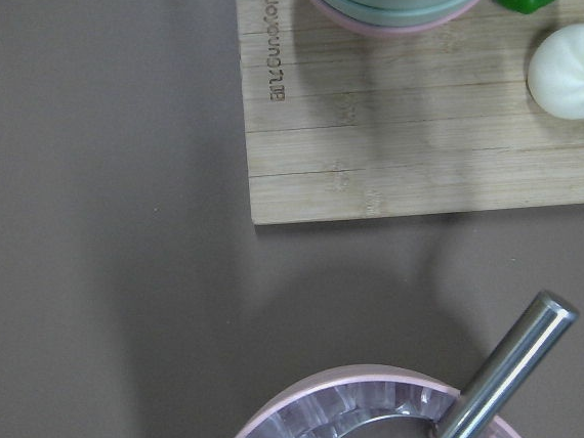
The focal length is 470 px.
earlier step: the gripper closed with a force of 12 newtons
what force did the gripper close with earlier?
12 newtons
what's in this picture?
a wooden board with a few items on it sits on a grey surface, with a pink-rimmed container holding a metal rod at the bottom.
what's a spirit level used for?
it's used to check whether a surface is perfectly horizontal or vertical.
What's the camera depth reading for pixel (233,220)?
about 0.345 metres
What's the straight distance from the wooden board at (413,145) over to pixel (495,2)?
about 0.113 metres
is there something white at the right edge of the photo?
yes, there's a rounded white object there.
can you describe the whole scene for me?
a light wooden board lies on a plain grey surface, with a rounded white object, a bit of something green and part of a pink and pale green round item on it. near the bottom there's a pink-rimmed round container, cut off by the frame, with a shiny metal cylinder sticking out at an angle.
